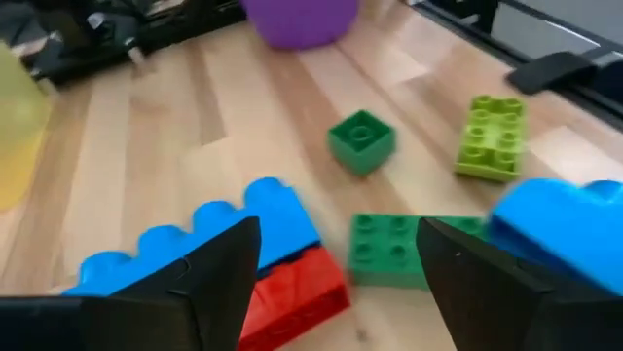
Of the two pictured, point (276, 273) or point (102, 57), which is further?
point (102, 57)

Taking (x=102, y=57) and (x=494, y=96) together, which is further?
(x=102, y=57)

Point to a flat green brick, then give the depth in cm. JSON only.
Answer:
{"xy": [390, 248], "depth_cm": 15.0}

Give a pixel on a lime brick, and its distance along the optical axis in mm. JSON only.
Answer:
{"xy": [492, 136], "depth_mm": 183}

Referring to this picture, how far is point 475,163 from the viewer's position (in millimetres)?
178

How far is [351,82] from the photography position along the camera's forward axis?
0.28 m

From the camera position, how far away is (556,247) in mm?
125

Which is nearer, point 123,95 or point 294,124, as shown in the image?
point 294,124

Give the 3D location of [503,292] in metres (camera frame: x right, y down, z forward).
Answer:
(0.040, 0.024, 0.065)

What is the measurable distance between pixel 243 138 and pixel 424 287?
171 mm

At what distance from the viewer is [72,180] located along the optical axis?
0.26 metres

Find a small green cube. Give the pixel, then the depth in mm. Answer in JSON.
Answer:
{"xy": [362, 141], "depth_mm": 199}

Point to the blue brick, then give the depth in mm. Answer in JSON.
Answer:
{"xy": [282, 211], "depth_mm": 157}

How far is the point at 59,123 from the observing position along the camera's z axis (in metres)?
0.32

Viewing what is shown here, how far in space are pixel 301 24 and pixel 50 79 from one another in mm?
298

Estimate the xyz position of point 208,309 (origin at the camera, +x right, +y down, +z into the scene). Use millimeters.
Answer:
(-22, 27, 65)

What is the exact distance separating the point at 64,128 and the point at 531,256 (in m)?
0.40

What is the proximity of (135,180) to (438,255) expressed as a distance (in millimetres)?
232

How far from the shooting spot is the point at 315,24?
297 mm

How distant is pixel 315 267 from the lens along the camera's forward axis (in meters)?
0.14

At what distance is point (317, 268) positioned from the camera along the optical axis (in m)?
0.14
